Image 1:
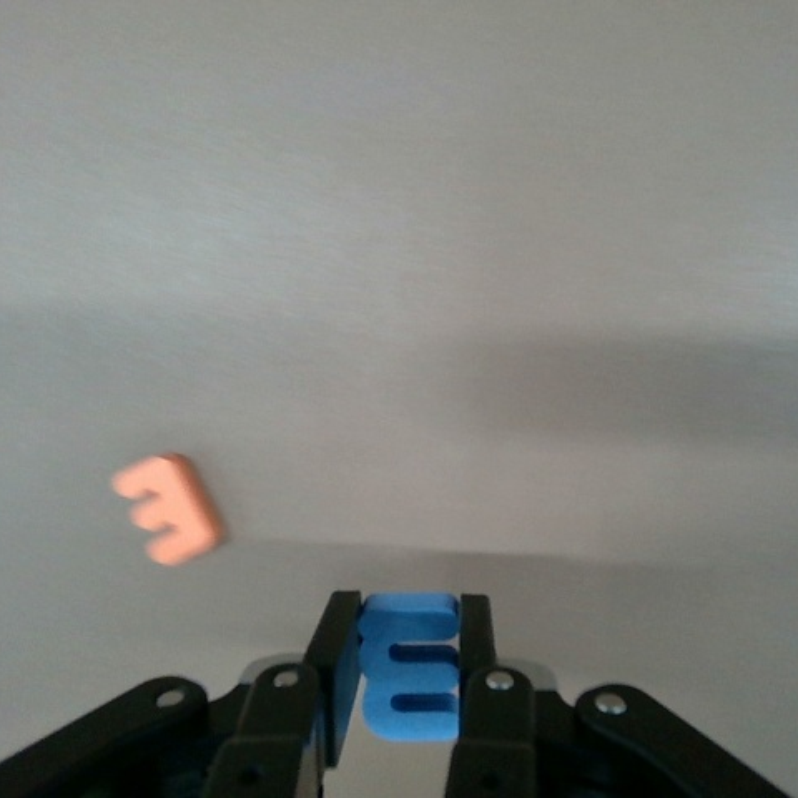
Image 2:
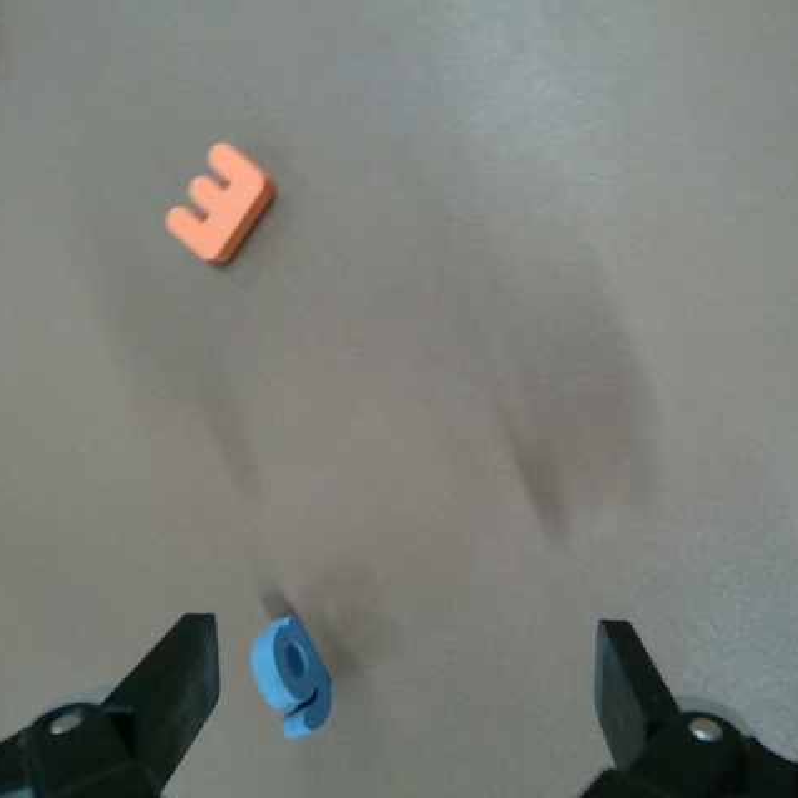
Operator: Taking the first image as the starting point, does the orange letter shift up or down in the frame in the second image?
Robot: up
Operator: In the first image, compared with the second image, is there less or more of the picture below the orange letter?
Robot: less
